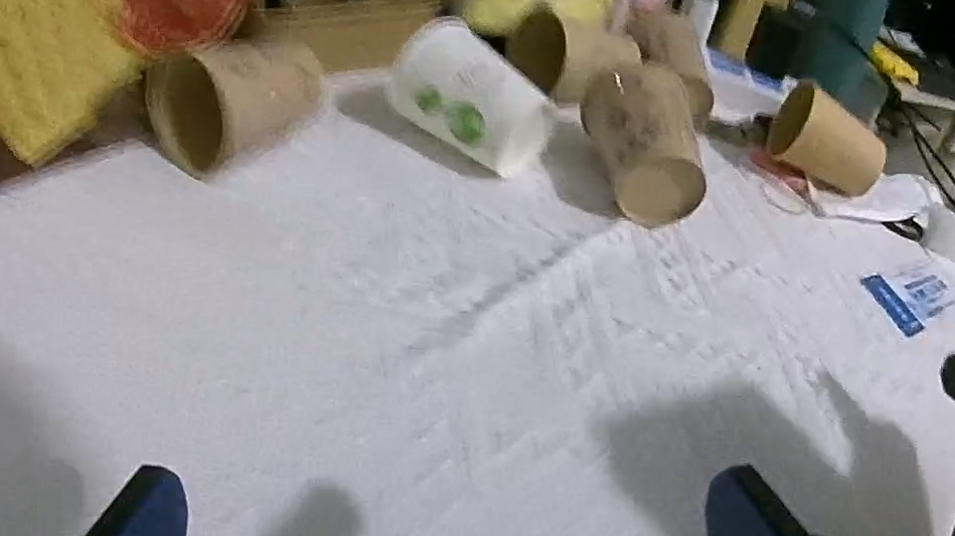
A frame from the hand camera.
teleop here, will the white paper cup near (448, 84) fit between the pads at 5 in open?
Yes.

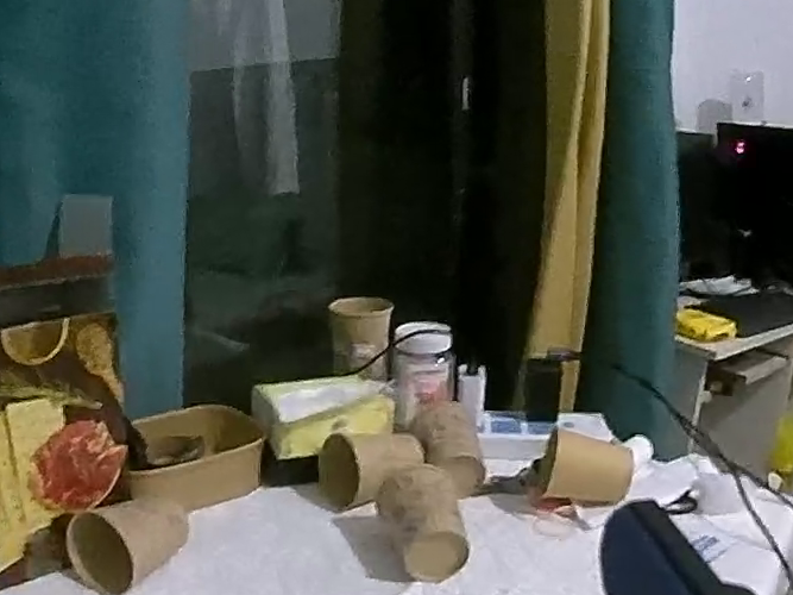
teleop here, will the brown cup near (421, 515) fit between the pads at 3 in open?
Yes.

